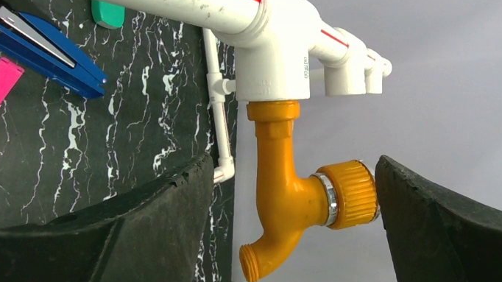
Figure out the distance from the fingertips to the orange faucet.
1) 15.4 centimeters
2) 3.7 centimeters
3) 6.0 centimeters
4) 9.6 centimeters
-> 2
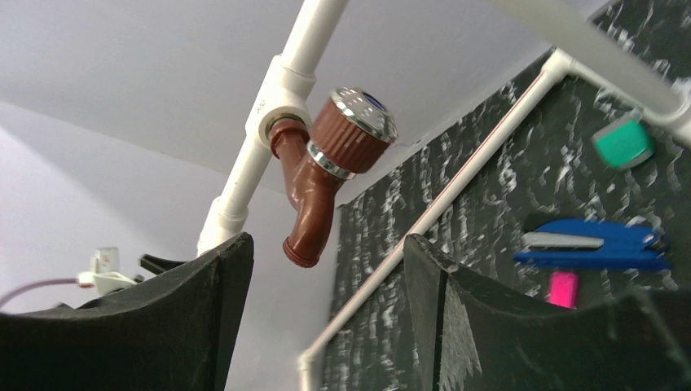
Figure out the distance from the fingertips to the brown faucet.
1) 5.0 centimeters
2) 2.5 centimeters
3) 1.2 centimeters
4) 0.6 centimeters
-> 1
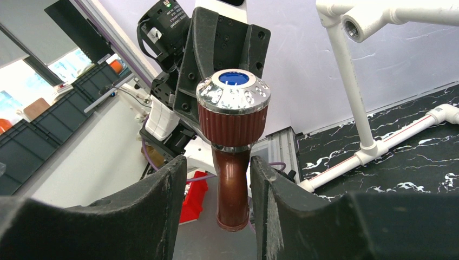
Figure out the distance from the fingertips to the dark brown chrome-capped tap located at (233,94).
1) 2.5 centimeters
2) 5.3 centimeters
-> 2
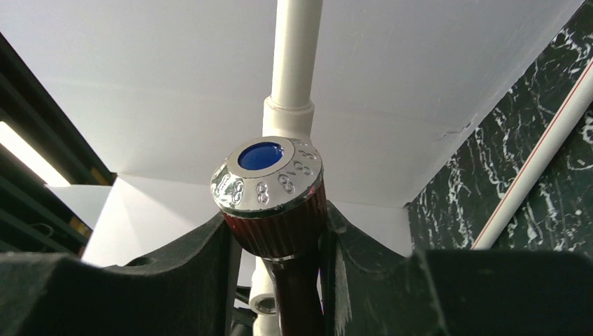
Figure out the distance from the fingertips to the white pipe located at (579,98).
1) 44.3 centimeters
2) 18.4 centimeters
3) 28.5 centimeters
-> 1
